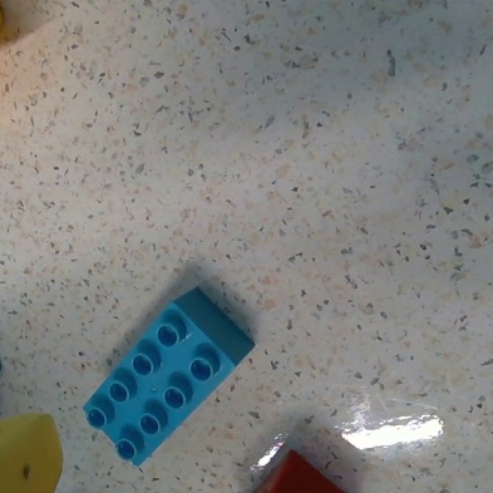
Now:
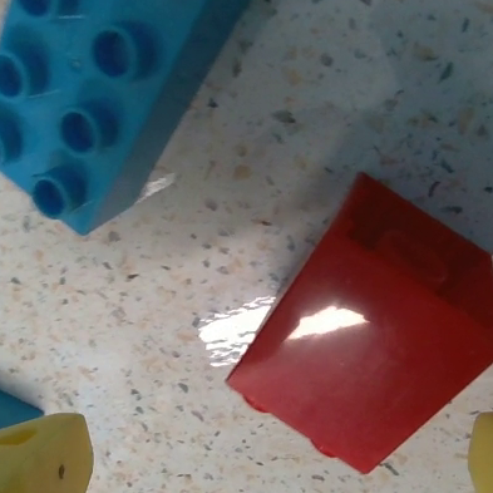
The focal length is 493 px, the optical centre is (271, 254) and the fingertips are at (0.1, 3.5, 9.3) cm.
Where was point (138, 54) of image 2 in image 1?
[184, 398]
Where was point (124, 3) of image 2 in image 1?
[181, 374]
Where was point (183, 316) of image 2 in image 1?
out of view
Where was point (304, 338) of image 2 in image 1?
out of view
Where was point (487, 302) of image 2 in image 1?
out of view
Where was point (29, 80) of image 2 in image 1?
[129, 399]
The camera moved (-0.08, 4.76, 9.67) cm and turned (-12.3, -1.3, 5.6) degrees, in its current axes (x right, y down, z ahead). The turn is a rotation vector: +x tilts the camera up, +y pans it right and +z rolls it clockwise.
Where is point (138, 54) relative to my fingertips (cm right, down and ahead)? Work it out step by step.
In image 1: (184, 398)
Lens distortion: small
Corrected for the turn = (184, 398) rotated by (12.3, 1.3, -5.6) degrees = (207, 295)
Disparity in y = 295 - 54 = 241 px
Pixels from centre = 295 - 254 = 41 px
Depth = (focal length * move down - pixels from centre * move ahead) / disparity = (493 * 4.76 - 41 * 9.67) / 241 = (2346.68 - 396.47) / 241 = 1950.21 / 241 = 8.1 cm
Right of the camera = (x - centre x) * depth / focal length = (138 - 271) * 8.1 / 493 = -2.2 cm
Down from the camera = (y - centre y) * depth / focal length = (54 - 254) * 8.1 / 493 = -3.3 cm
From the fingertips = (right, down, depth) - fingertips = (-2.2, -3.3, 8.1) - (0.1, 3.5, 9.3) = (-2.3, -6.8, -1.2) cm
Would closing now pinch that exact spot? no
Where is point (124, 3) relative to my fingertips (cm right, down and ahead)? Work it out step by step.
In image 1: (181, 374)
Lens distortion: small
Corrected for the turn = (181, 374) rotated by (12.3, 1.3, -5.6) degrees = (202, 273)
Disparity in y = 273 - 3 = 270 px
Pixels from centre = 273 - 254 = 19 px
Depth = (focal length * move down - pixels from centre * move ahead) / disparity = (493 * 4.76 - 19 * 9.67) / 270 = (2346.68 - 183.73) / 270 = 2162.95 / 270 = 8.0 cm
Right of the camera = (x - centre x) * depth / focal length = (124 - 271) * 8.0 / 493 = -2.4 cm
Down from the camera = (y - centre y) * depth / focal length = (3 - 254) * 8.0 / 493 = -4.1 cm
From the fingertips = (right, down, depth) - fingertips = (-2.4, -4.1, 8.0) - (0.1, 3.5, 9.3) = (-2.5, -7.6, -1.3) cm
Would closing now pinch that exact spot? no
